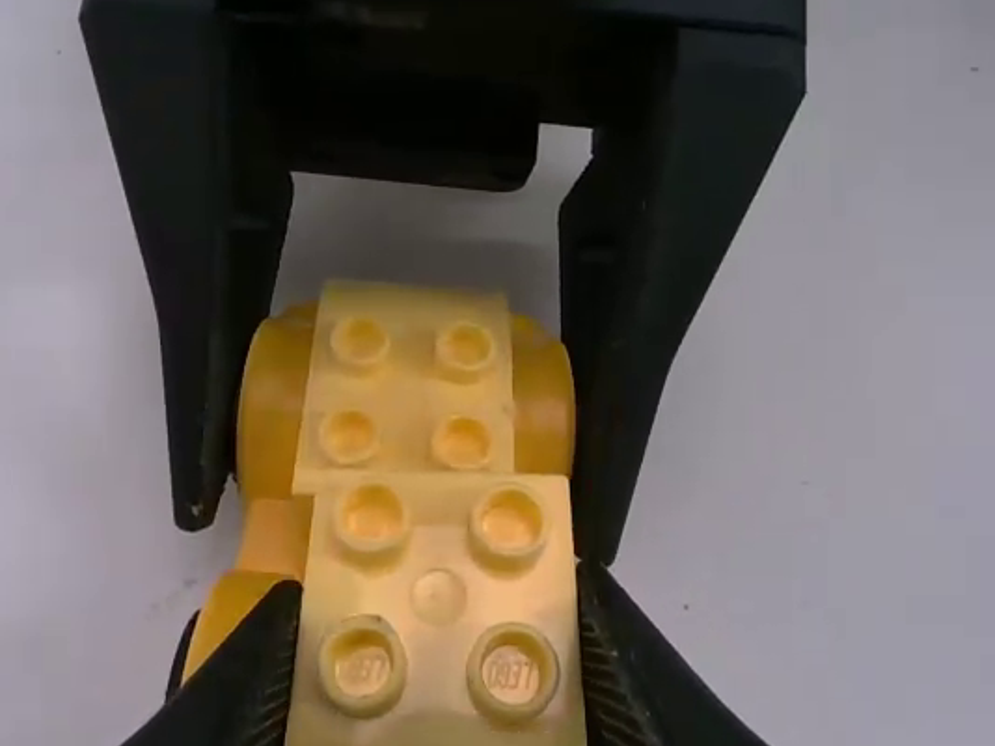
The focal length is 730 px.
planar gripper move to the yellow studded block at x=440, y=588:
Right: 3 mm, up: 10 mm.
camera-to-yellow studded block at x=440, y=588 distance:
85 mm.
